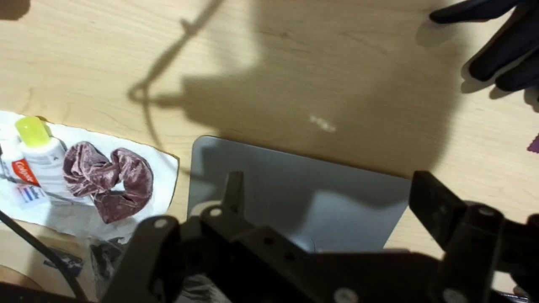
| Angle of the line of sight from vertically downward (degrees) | 31° |
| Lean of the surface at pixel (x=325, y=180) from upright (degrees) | 90° |
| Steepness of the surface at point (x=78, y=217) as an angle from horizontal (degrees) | 11° |
